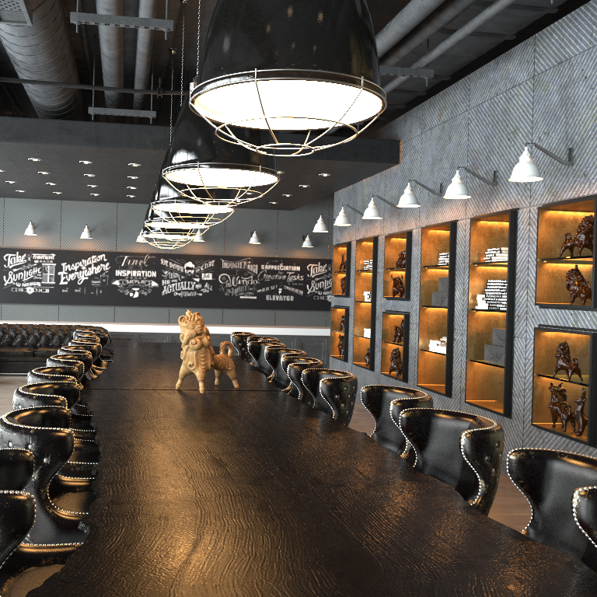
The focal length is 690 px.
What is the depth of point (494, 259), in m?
6.561
